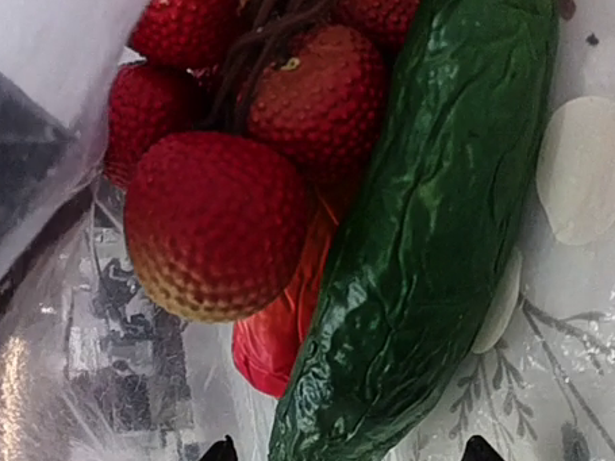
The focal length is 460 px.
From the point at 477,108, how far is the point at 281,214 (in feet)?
0.146

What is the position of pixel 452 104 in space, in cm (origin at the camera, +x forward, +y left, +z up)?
(8.3, -2.7, 2.4)

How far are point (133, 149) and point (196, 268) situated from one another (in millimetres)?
41

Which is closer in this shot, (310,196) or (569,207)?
(569,207)

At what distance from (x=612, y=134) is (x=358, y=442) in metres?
0.091

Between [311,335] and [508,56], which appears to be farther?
[311,335]

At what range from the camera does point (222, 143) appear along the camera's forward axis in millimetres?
95

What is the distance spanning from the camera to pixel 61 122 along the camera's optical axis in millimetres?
97

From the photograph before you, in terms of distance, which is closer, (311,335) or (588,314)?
(588,314)

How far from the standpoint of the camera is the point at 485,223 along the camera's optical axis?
0.288 ft

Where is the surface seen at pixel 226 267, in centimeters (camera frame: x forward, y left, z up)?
(9.0, 1.6, -0.7)

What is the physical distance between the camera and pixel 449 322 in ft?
0.306

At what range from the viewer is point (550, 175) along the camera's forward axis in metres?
0.092

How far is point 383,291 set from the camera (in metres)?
0.091

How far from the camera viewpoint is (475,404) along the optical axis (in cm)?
11.3

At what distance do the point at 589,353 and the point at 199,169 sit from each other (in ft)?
0.291

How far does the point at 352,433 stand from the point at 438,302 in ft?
0.127

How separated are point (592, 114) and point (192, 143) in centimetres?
8.4

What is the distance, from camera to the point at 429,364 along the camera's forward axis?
96mm

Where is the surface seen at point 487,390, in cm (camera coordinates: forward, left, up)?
(10.9, -4.6, -4.2)

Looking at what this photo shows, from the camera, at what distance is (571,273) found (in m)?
0.086
